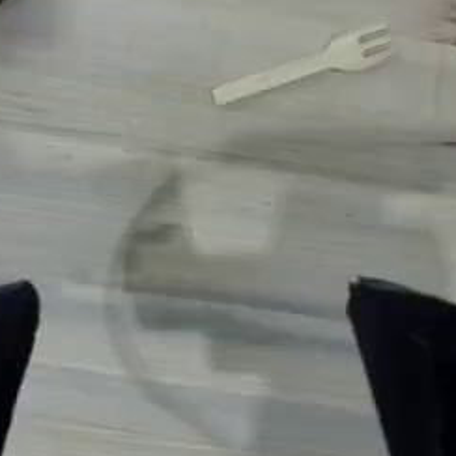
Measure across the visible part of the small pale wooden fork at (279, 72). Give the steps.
Physical size ≈ 11.2 cm
Opposite edges: (211, 92), (389, 41)
Apparent size = √((389 − 211)² + (92 − 41)²) = 185 px
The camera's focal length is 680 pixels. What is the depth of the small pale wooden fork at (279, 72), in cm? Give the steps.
Distance from the camera = focal length × physical size / apparent size = 680 × 11.2 / 185 = 41.2 cm
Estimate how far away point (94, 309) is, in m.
0.436
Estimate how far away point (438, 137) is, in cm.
42.1
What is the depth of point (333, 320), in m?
0.435
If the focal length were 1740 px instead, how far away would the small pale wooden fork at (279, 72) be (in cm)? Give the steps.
Distance from the camera = focal length × physical size / apparent size = 1740 × 11.2 / 185 = 105.3 cm
